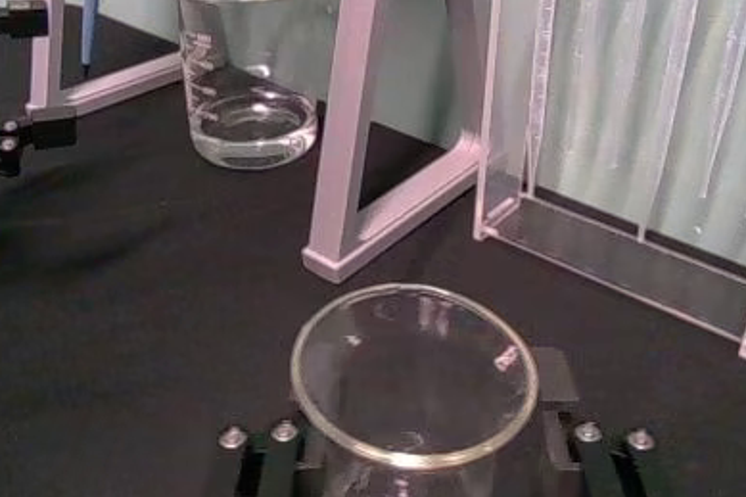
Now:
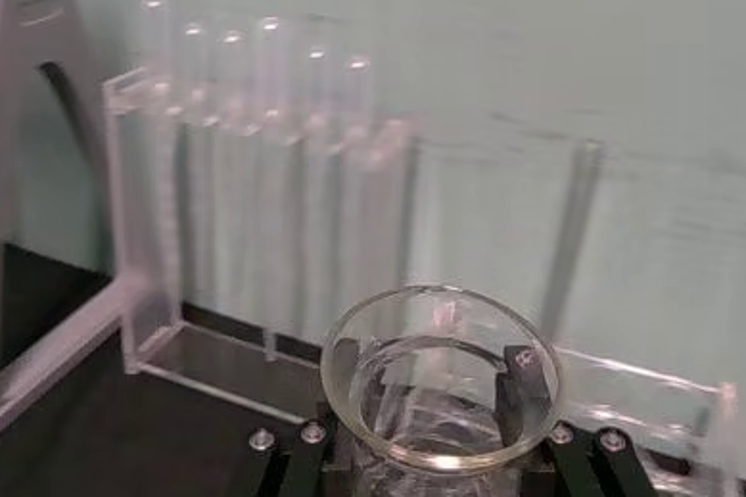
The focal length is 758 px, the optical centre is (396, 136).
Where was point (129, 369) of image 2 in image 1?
[477, 233]
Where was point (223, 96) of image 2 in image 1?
out of view
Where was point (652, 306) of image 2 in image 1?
out of view
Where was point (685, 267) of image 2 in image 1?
out of view
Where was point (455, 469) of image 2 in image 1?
moved
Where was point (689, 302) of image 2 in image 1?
out of view
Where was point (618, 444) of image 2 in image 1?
on the gripper
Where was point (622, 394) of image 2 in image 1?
out of view
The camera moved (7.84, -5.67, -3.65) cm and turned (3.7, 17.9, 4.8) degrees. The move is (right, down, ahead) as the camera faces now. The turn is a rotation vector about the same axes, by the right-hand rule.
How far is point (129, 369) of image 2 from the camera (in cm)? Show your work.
Same point in image 1: (477, 233)
Lens distortion: small
With the camera's turn undone = (477, 233) rotated by (-3.7, -17.9, -4.8) degrees = (248, 288)
Shift in x = 248 - 129 = 119 px
Pixels from centre = 248 - 396 = -148 px
Depth = (focal length * move right - pixels from centre * move ahead) / shift = (758 * 7.84 - (-148) * (-3.65)) / 119 = (5942.72 - 540.2) / 119 = 5402.52 / 119 = 45.4 cm
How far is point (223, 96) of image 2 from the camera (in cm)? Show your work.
Same point in image 1: out of view, so can't triangulate
Depth ≈ 38.7 cm
